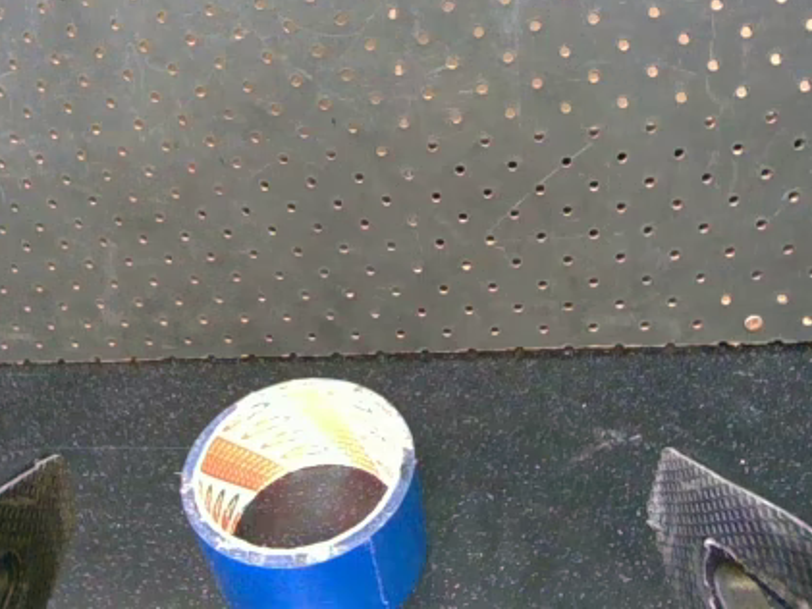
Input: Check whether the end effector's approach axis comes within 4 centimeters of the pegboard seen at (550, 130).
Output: no
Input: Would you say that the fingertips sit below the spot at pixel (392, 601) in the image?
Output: no
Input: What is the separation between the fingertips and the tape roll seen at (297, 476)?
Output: 210 millimeters
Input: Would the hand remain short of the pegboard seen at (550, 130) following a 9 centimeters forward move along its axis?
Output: yes
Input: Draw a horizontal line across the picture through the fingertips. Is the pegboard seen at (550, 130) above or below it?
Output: above
